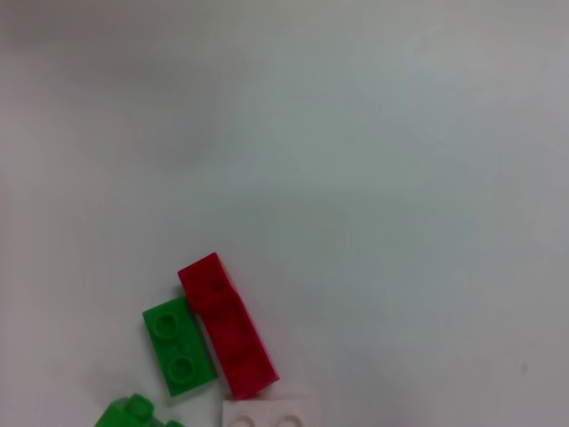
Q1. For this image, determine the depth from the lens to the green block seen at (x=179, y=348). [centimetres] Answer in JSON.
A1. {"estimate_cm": 18.1}

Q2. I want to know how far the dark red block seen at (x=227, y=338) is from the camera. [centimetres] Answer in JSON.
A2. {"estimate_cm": 18.2}

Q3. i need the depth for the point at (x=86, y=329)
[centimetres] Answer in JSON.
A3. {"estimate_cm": 19.4}

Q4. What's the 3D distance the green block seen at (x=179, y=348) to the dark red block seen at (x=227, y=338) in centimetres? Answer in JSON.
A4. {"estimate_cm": 1.6}

